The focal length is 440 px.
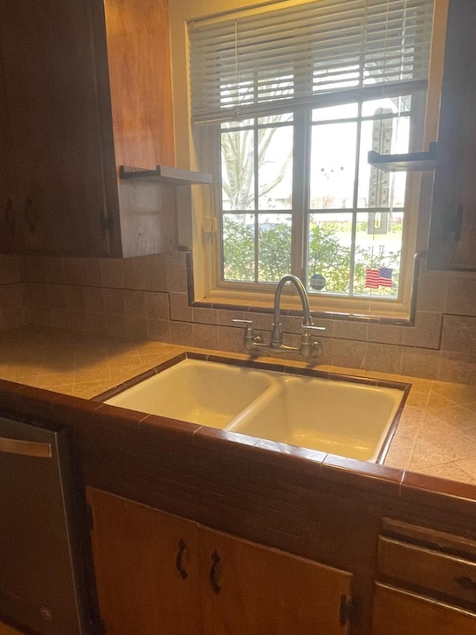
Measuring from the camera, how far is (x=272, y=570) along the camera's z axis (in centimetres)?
105

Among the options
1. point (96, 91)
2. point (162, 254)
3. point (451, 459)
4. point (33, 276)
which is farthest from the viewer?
point (33, 276)

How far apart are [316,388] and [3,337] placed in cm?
147

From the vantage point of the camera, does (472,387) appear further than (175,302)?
No

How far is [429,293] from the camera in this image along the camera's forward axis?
4.66ft

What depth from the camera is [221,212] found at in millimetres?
1832

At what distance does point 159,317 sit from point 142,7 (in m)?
1.11

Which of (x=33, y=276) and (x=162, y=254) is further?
(x=33, y=276)

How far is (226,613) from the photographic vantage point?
1.14 meters

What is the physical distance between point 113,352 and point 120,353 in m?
0.03

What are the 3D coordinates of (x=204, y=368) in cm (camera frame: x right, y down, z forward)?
(-13, 20, 170)

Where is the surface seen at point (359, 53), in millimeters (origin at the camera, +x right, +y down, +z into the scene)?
(391, -846, 1439)

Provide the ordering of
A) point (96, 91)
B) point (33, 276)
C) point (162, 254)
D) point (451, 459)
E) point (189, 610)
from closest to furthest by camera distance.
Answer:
point (451, 459), point (189, 610), point (96, 91), point (162, 254), point (33, 276)

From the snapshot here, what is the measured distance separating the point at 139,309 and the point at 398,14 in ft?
4.59

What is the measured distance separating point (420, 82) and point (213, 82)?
739 millimetres

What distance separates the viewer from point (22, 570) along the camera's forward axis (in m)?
1.50

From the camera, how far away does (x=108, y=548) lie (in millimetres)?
1327

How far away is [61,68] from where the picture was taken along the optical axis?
1.49 m

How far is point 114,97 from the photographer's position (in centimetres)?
144

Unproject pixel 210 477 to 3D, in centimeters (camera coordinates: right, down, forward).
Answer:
(-7, 41, 111)

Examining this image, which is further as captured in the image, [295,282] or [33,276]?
[33,276]

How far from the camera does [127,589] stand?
4.34 feet

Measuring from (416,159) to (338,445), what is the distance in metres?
0.90
